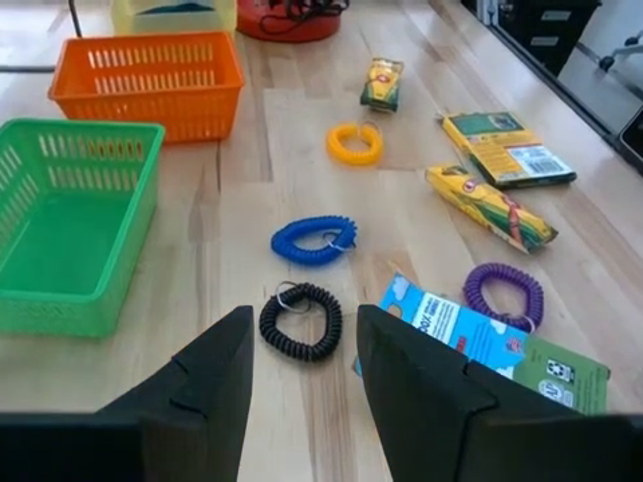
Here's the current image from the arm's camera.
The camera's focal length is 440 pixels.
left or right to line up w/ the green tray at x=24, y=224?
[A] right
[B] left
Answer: [B] left
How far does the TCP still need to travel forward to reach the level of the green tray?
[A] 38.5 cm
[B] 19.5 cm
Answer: [B] 19.5 cm
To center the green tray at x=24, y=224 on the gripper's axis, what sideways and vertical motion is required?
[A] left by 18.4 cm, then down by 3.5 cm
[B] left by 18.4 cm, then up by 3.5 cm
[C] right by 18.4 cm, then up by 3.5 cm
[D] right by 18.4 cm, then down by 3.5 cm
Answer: [A] left by 18.4 cm, then down by 3.5 cm
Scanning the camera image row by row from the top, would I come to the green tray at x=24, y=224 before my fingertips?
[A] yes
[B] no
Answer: [A] yes
